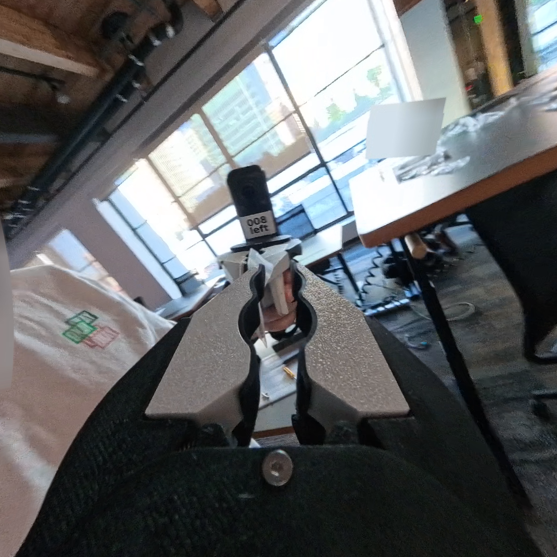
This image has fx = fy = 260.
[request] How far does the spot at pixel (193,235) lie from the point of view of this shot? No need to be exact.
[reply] 4.8 meters.
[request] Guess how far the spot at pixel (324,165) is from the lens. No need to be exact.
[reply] 3.8 meters.
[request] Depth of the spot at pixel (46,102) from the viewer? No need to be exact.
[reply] 3.2 meters.
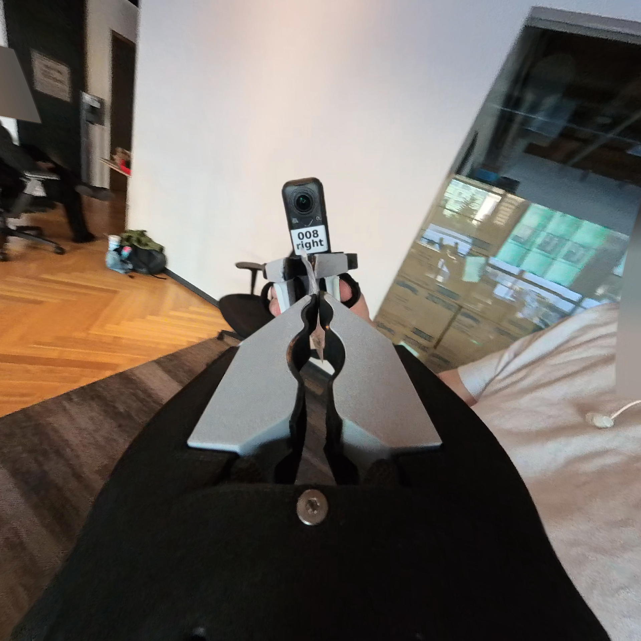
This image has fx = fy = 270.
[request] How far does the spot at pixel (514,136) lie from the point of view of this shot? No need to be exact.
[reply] 2.5 meters.
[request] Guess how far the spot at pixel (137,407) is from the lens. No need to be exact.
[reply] 1.5 meters.
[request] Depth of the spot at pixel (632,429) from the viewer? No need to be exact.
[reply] 0.2 meters.
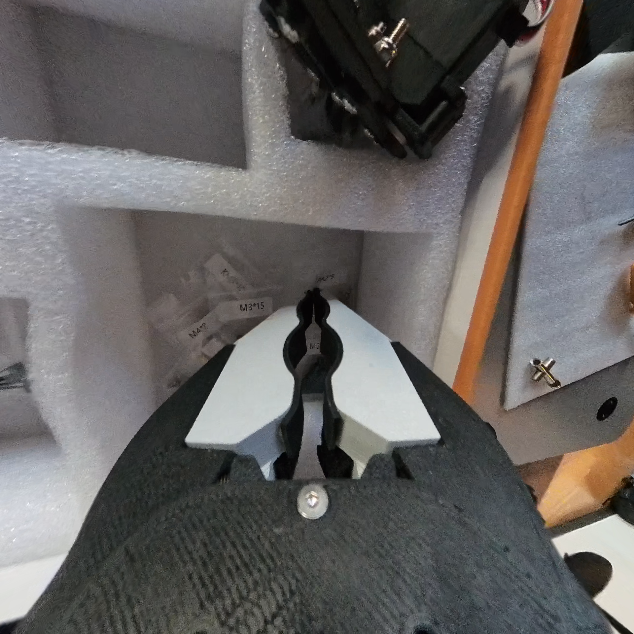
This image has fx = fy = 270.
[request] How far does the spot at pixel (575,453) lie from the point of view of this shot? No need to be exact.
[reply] 1.9 meters.
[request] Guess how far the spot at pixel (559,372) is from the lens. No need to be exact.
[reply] 0.3 meters.
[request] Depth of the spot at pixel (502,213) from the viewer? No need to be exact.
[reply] 0.1 meters.
